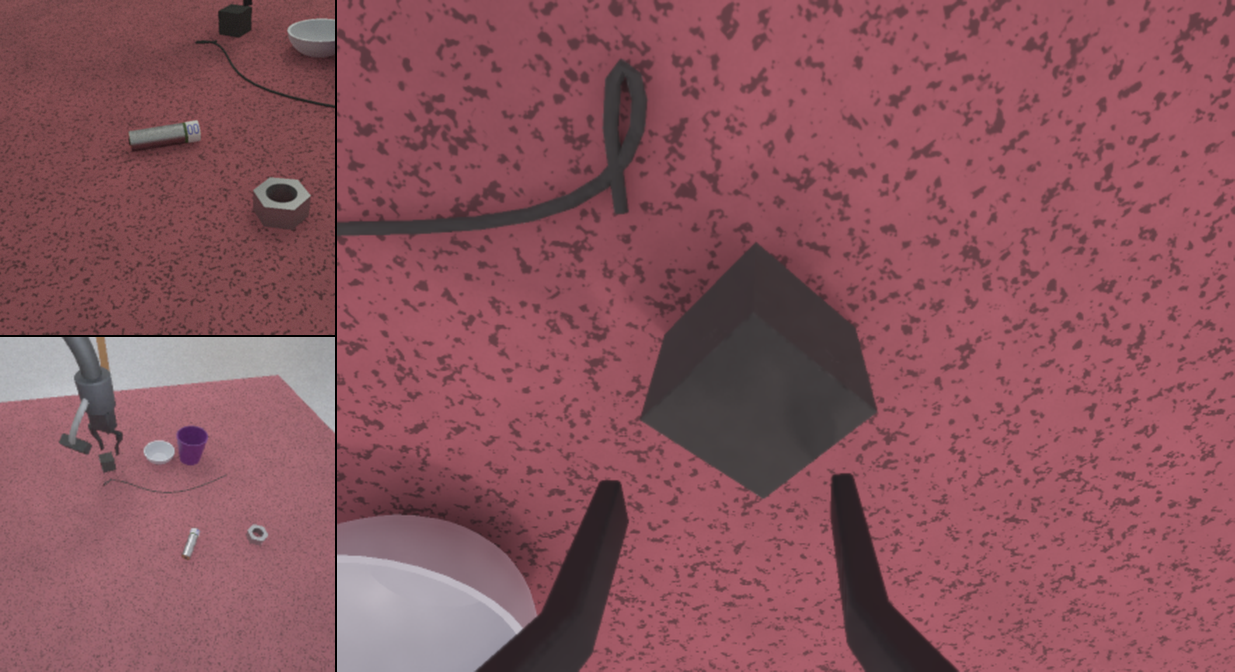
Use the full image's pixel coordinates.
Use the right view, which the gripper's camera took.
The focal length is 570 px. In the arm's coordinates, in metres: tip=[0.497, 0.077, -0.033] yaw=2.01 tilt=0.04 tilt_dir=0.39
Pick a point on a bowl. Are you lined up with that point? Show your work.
Bowl: at (419, 607)
Where the gripper would land: (731, 459)
Error right in the picture ≈ -0.118 m
Error up in the picture ≈ -0.096 m
Picture right, in the arm's axes = (cos(yaw), sin(yaw)) = (cos(2.01), sin(2.01)) = (-0.425, 0.905)
Picture up, in the arm's axes = (-sin(yaw), cos(yaw)) = (-0.905, -0.425)
Move = error right × picture right + error up × picture up = -0.118 × (-0.425, 0.905) + (-0.096) × (-0.905, -0.425) = (0.137, -0.066) m
New position = tip + move = (0.497, 0.077) + (0.137, -0.066) = (0.634, 0.011) m
Distance to move = √(0.137² + (-0.066)²) = 0.152 m
Lined up (within 0.02 m)? 0.152 ≥ 0.02, so no
